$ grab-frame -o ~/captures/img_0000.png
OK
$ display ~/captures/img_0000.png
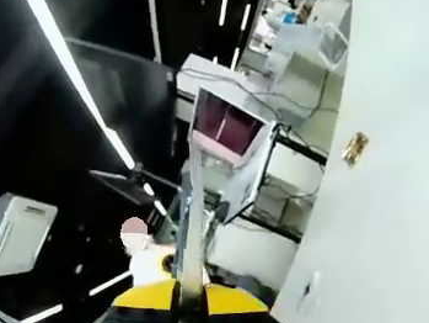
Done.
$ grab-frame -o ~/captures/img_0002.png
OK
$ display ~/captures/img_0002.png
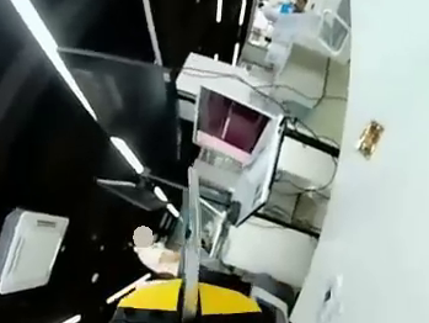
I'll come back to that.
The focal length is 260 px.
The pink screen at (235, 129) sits 2.6 feet from the camera.
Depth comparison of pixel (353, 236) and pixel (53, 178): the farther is pixel (53, 178).
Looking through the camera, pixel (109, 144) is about 11.1 feet away.
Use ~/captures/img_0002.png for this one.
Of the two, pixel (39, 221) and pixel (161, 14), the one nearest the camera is pixel (39, 221).
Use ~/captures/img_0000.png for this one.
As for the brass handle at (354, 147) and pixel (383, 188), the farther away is the brass handle at (354, 147).
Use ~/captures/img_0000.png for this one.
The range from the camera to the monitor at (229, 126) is 2.7 feet.
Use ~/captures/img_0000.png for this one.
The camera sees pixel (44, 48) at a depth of 5.9 feet.
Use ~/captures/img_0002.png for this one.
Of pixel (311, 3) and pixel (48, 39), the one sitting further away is pixel (311, 3).
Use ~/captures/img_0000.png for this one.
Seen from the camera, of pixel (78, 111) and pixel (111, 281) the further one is pixel (111, 281).
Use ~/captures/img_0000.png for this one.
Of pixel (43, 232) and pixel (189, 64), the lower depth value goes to pixel (43, 232).
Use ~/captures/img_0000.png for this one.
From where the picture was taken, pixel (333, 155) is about 1.7 feet away.
